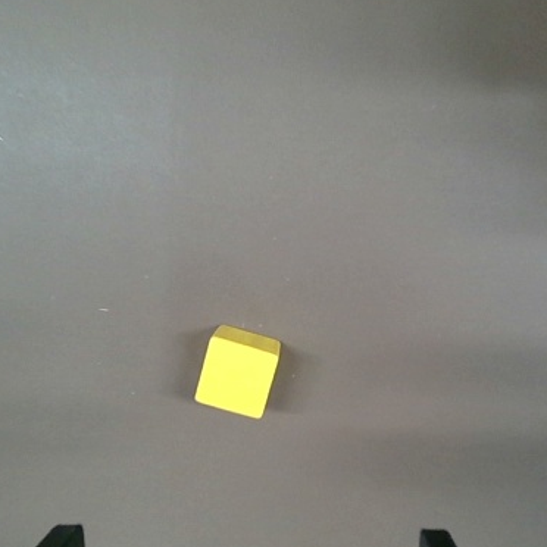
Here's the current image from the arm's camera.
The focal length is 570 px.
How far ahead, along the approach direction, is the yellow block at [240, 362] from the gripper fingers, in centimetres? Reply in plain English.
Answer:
The forward offset of the yellow block at [240, 362] from the gripper's fingertips along the gripper's axis is 23.5 cm.
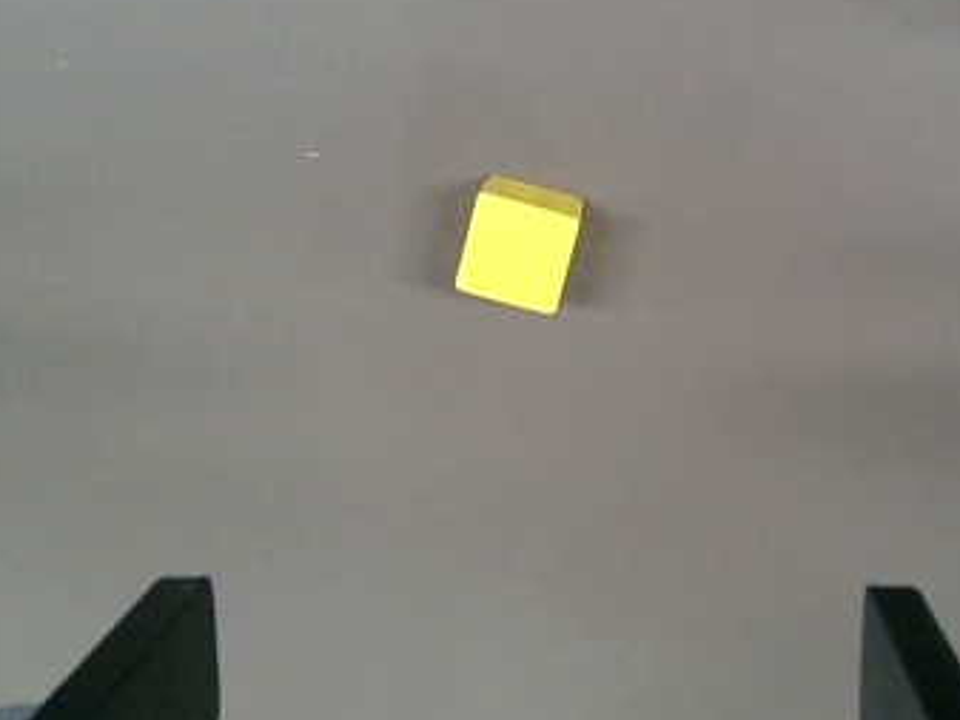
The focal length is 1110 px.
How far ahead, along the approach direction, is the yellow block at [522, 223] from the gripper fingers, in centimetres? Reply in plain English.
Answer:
The forward offset of the yellow block at [522, 223] from the gripper's fingertips along the gripper's axis is 35.5 cm.
